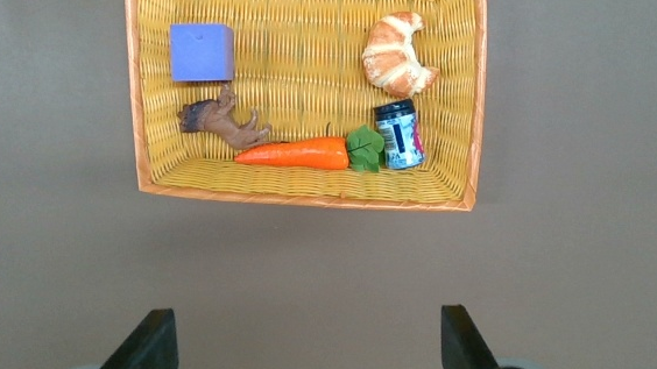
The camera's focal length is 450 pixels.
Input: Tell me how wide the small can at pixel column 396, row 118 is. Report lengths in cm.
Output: 4.0 centimetres
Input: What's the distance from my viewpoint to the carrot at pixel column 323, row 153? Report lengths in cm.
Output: 54.2 centimetres
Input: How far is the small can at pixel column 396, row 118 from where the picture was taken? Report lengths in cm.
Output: 52.4 centimetres
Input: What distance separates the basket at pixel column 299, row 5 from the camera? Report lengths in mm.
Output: 546 millimetres
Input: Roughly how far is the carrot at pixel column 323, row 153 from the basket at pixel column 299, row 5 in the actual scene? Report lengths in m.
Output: 0.182 metres
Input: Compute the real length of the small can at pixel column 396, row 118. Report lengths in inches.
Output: 3.1 inches
